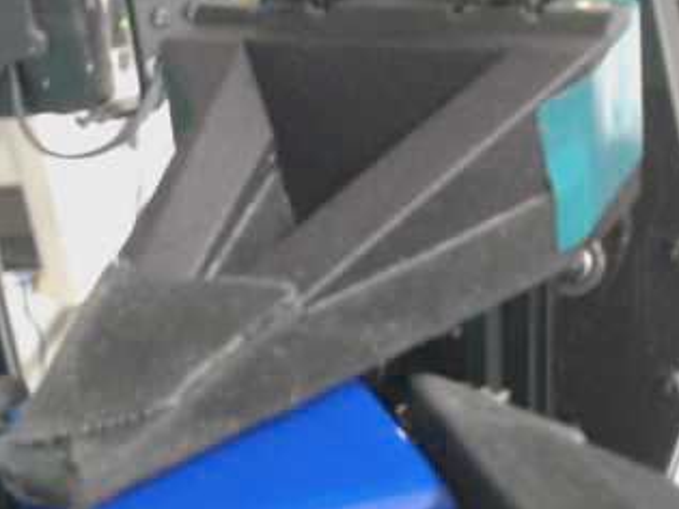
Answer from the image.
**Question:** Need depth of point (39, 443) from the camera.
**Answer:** Depth: 12.9 cm.

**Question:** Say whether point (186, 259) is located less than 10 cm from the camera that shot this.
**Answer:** Nope

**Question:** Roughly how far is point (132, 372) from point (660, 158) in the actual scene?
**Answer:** About 10.4 cm apart.

